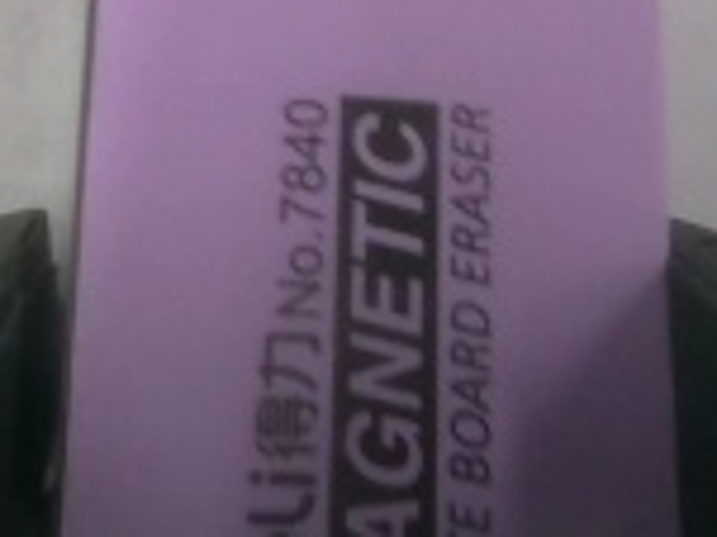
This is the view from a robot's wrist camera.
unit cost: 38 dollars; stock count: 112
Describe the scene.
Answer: A purple magnetic board eraser with dark printed text fills most of the view, with its lettering running sideways. Dark gripper fingers appear at the left and right edges. The background behind it is a plain pale grey surface.
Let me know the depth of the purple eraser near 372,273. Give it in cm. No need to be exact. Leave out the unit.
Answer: 8
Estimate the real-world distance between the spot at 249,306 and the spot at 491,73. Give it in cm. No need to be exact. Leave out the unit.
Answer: 3
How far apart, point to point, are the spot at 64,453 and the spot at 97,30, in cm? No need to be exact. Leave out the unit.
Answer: 3
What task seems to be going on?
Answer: The gripper seems to be grasping, or about to grasp, a purple board eraser.
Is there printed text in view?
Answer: Yes, there is.
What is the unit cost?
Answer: The unit cost is 38 dollars.
